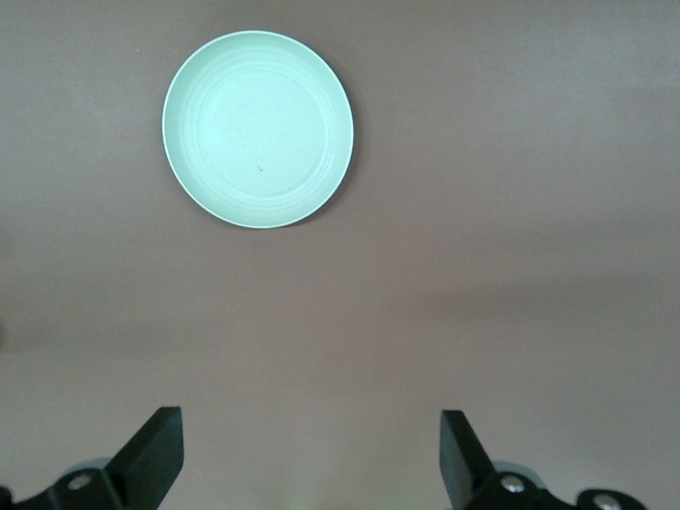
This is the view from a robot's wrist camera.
Would you say point (176, 488) lies more than 46 inches from where the camera is? Format: JSON Answer: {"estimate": false}
please estimate depth for point (69, 233)
Use inches. Format: JSON Answer: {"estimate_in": 22.7}
In this picture, how far from the camera is point (252, 114), in inches? Format: JSON Answer: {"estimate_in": 21.1}
From where this photo was taken, how far away is point (626, 454), in inches? Format: JSON Answer: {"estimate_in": 25.4}
What's the depth to point (282, 199), in inches? Format: JSON Answer: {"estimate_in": 21.8}
